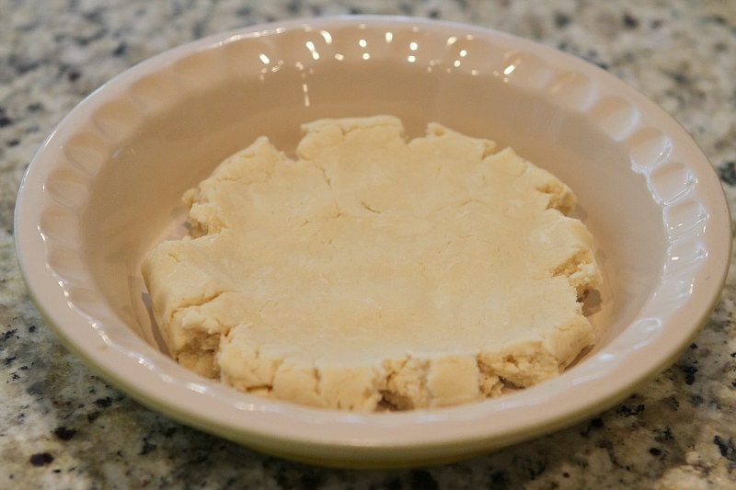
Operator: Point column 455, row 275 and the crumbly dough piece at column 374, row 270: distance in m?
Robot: 0.029 m
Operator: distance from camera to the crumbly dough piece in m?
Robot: 0.416 m
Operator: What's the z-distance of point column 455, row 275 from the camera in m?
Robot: 0.414 m
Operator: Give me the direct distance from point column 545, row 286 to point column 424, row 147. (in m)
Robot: 0.089 m
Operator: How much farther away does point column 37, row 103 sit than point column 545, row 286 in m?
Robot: 0.125 m
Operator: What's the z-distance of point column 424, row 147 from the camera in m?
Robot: 0.470 m
